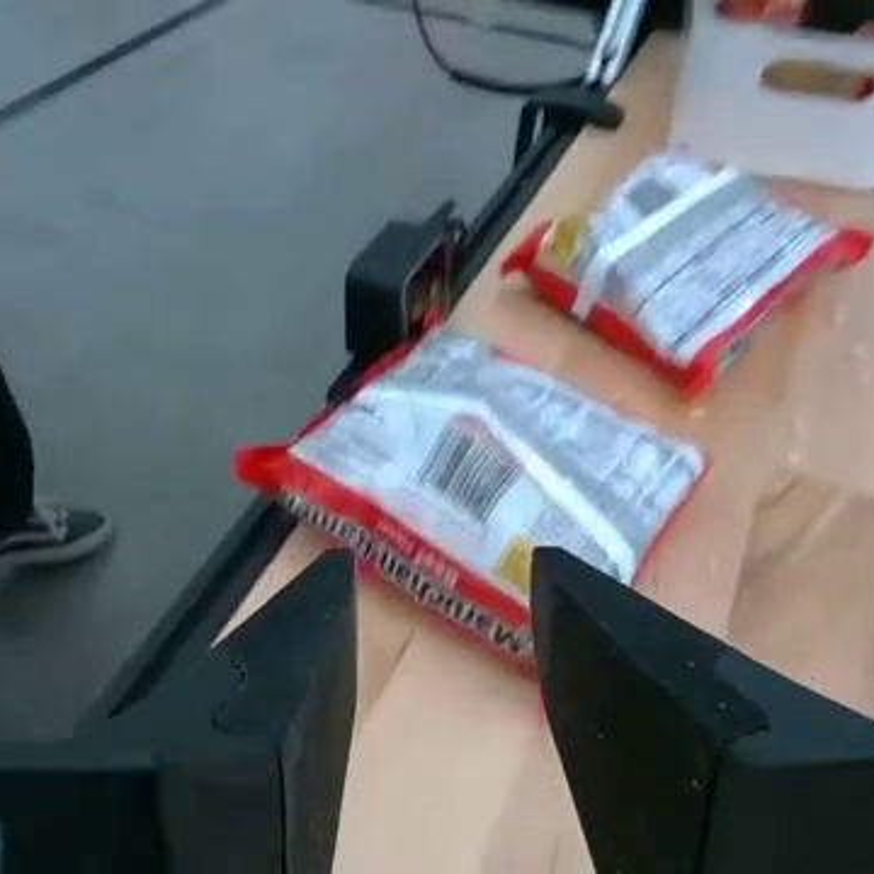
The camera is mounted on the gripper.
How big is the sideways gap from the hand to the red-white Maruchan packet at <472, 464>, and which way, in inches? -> right by 0.8 inches
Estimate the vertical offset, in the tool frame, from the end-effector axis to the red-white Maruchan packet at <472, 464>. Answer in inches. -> down by 1.6 inches
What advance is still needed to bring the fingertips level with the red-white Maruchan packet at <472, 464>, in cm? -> 13.8 centimeters
